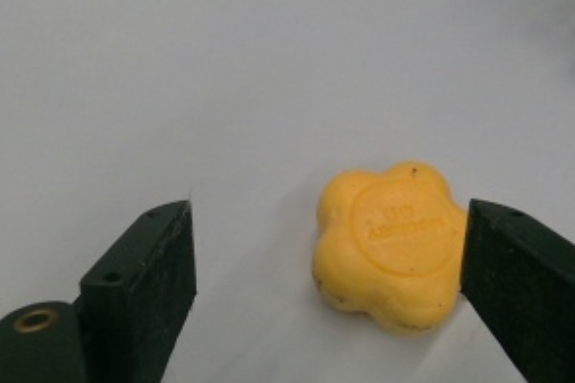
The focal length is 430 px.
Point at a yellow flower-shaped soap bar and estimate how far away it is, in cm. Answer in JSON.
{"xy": [393, 218], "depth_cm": 15.1}
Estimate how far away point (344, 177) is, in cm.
16.2
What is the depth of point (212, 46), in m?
0.24
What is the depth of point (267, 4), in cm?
26.2
